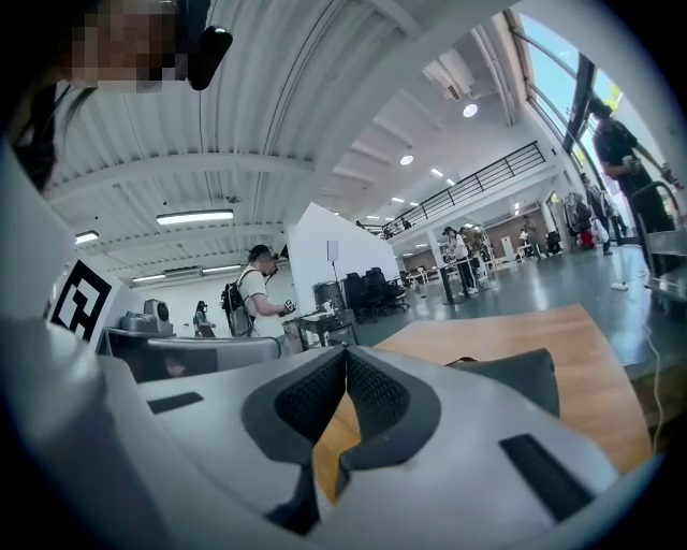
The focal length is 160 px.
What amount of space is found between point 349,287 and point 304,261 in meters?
1.25

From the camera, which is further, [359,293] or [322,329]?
[359,293]

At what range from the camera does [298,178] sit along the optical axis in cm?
235.0

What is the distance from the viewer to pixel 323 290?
3.55 metres

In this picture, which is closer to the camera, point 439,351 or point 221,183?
point 439,351

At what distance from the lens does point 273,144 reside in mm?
1593

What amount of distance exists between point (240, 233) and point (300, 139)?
99.89 inches

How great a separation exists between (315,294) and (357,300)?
106.4 cm

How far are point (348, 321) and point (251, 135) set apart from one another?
251.8 cm

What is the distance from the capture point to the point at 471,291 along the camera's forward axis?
119.15 inches

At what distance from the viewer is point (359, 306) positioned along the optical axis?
390.4 centimetres

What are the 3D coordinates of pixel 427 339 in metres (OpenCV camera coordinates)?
(0.440, 0.391, 0.788)

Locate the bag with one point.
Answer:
(515,376)

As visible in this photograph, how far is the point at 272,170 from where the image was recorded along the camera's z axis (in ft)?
5.89

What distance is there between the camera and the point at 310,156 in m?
1.96

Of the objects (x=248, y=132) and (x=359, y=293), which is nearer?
(x=248, y=132)

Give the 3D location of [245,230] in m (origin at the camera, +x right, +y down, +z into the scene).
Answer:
(-2.303, -0.860, 3.267)

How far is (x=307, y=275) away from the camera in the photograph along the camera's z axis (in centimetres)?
358.7
